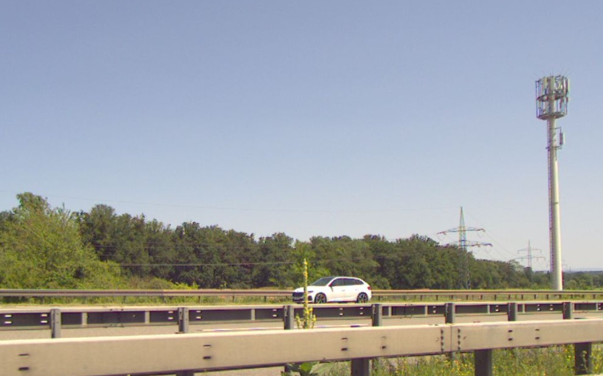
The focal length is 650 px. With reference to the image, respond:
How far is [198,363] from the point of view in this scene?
335cm

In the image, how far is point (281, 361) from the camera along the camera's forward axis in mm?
3733

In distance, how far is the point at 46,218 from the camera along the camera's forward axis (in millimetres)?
53792

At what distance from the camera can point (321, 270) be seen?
61209 millimetres

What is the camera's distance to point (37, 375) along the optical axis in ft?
9.12

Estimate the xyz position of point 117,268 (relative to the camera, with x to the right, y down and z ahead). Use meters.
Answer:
(-19.15, 7.93, 65.26)

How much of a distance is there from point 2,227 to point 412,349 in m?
58.2

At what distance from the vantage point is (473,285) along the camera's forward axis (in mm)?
43655

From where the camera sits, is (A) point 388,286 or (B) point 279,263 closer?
(A) point 388,286

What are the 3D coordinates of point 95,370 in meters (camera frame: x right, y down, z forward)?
(-1.00, 0.85, 2.98)

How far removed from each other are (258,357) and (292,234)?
58.6 meters

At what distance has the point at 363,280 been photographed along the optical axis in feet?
112

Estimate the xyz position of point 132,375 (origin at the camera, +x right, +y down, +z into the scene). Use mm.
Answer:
(-863, 920, 3160)

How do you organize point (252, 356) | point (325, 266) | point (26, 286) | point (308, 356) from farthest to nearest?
point (325, 266), point (26, 286), point (308, 356), point (252, 356)

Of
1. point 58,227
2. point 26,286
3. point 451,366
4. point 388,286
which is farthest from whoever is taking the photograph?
point 58,227

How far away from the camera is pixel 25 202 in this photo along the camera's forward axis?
56.9 metres

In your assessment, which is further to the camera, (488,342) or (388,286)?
(388,286)

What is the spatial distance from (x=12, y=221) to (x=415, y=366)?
5599cm

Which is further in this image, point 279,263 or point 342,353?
point 279,263

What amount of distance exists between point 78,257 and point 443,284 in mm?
30200

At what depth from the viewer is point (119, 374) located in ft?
10.2

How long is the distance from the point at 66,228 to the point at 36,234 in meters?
2.88

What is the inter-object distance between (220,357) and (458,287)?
41.1m
